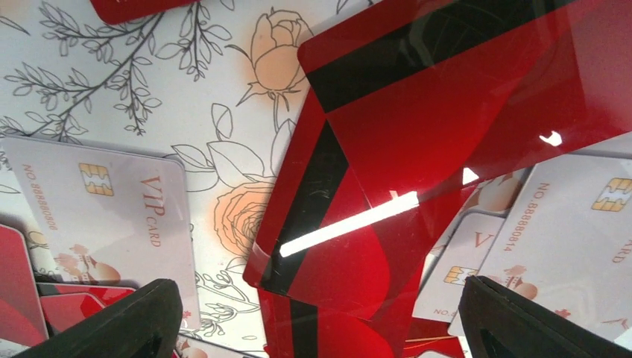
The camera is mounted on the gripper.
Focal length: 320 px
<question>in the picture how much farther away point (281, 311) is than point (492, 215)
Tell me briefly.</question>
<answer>3.2 cm farther.</answer>
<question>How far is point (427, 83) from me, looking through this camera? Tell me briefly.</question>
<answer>Estimated at 7.9 cm.</answer>
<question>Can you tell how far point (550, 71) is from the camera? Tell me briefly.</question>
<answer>Estimated at 7.5 cm.</answer>
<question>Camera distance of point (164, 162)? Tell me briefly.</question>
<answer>Its depth is about 9.5 cm.</answer>
